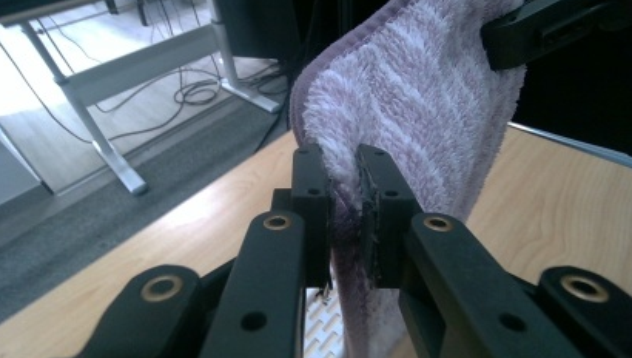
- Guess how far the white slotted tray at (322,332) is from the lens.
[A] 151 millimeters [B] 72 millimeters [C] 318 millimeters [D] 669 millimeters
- C
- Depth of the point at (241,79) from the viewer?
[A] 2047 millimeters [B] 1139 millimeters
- A
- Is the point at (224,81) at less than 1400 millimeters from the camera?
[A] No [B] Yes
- A
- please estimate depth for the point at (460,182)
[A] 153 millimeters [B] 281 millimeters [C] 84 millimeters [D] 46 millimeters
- A
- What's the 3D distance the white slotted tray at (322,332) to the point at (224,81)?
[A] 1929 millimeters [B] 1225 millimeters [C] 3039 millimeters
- A
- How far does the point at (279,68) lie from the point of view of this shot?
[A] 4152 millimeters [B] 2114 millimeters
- B
